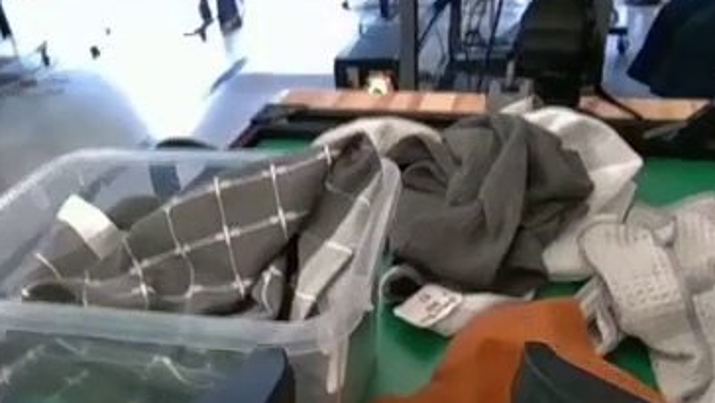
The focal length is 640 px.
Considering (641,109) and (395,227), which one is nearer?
(395,227)

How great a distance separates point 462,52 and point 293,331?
3.016 m

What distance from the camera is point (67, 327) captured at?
0.305 metres

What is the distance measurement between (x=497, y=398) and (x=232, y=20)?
4.786 metres

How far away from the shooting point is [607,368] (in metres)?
0.394

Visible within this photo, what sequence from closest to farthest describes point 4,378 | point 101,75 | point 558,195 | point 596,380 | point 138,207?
point 596,380 → point 4,378 → point 138,207 → point 558,195 → point 101,75

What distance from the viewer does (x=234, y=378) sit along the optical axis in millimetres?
89

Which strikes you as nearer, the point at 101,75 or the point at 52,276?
the point at 52,276

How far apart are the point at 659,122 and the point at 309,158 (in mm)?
568

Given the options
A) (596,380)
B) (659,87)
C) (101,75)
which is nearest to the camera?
(596,380)

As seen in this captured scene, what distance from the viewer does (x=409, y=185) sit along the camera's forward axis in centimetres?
61.8

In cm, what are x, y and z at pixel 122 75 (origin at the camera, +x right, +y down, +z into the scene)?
(-149.4, -79.1, 409.2)

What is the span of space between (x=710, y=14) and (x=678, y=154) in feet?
7.653

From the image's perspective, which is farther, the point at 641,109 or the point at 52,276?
the point at 641,109

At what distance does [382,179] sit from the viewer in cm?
40.0

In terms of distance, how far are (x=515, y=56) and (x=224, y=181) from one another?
0.447 m

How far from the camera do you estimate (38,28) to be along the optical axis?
15.451 feet

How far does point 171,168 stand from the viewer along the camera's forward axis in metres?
0.451

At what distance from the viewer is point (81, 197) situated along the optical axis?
45.6cm

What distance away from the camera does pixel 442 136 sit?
64.1 cm

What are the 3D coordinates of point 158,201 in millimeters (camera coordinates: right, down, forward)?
(-143, 1, 455)

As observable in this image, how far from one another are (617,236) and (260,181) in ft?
0.962

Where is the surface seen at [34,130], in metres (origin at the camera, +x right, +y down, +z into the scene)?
(-1.721, -0.373, 3.379)
